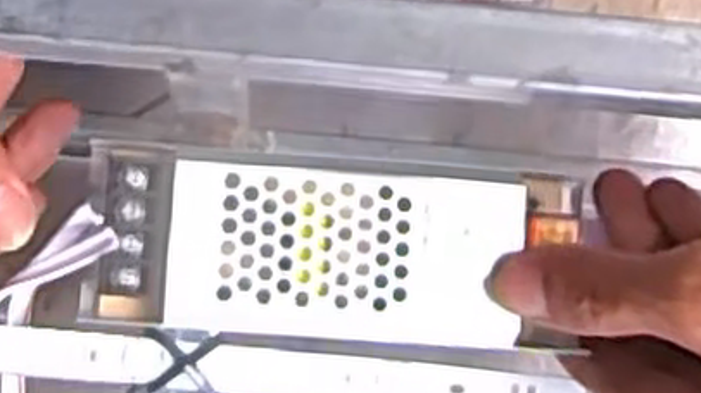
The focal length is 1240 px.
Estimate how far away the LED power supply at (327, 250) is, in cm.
36.2
